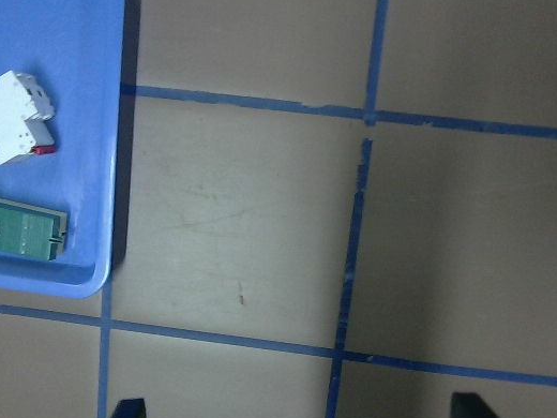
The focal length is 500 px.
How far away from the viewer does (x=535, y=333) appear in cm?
46.8

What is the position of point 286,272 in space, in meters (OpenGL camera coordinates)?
(0.008, -0.061, -0.476)

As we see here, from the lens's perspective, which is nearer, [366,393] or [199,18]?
[199,18]

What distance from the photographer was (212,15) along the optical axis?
1.445 ft

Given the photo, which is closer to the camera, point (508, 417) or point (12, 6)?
point (12, 6)

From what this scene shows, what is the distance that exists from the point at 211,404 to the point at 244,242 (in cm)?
17.8

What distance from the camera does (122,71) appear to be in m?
0.453

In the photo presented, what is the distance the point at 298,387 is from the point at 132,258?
211 mm

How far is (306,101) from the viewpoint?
0.448m

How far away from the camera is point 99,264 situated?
1.502 feet

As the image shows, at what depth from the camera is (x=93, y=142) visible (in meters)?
0.463

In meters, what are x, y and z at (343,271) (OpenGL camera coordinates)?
(0.061, -0.060, -0.472)

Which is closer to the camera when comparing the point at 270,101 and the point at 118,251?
the point at 270,101

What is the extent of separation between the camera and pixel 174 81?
0.452m

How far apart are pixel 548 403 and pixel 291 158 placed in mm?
340

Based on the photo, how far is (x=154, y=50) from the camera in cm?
44.8

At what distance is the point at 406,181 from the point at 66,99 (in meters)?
0.322

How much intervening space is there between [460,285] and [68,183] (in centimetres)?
38.3

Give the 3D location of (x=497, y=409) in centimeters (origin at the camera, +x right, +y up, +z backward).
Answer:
(21.3, -19.5, -48.3)

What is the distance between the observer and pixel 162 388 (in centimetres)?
50.7

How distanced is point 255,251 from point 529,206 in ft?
0.819
